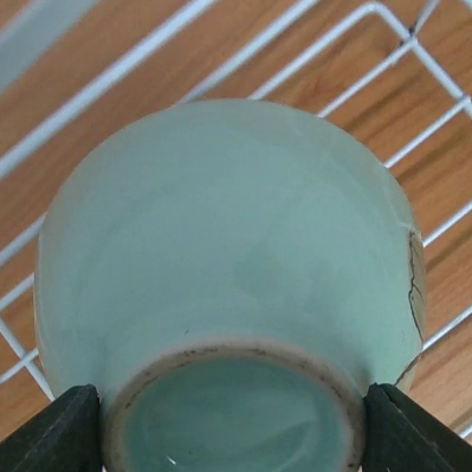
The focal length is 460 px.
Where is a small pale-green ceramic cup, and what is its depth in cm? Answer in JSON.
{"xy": [231, 278], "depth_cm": 9.1}
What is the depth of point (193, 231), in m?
0.096
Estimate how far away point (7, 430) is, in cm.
20.5
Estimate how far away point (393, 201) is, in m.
0.114
